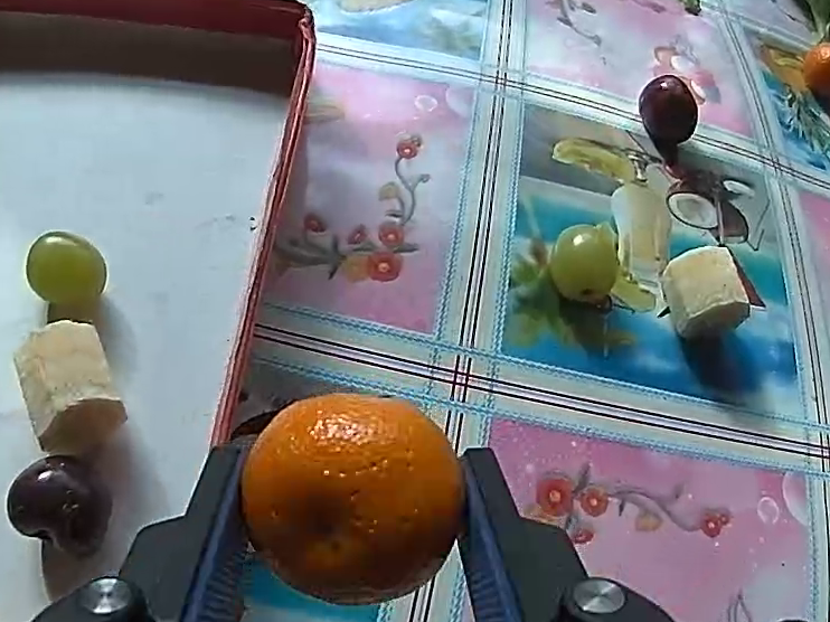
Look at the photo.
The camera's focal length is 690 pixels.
Prompt: Which is the shorter object by length in real life, the green grape at [65, 265] or the small orange at [350, 482]?
A: the small orange
B: the green grape
Response: B: the green grape

Prompt: Considering only the vertical axis of the image, is the small orange at [350, 482] down or up from the green grape at [65, 265]?
A: up
B: down
Response: B: down

Prompt: Which way across the photo must the green grape at [65, 265] be dragged so that it reaches the small orange at [350, 482]? Pick right or left.
A: left
B: right
Response: B: right

Prompt: From where the camera sits, is the small orange at [350, 482] closer or farther than the green grape at [65, 265]?
A: closer
B: farther
Response: A: closer

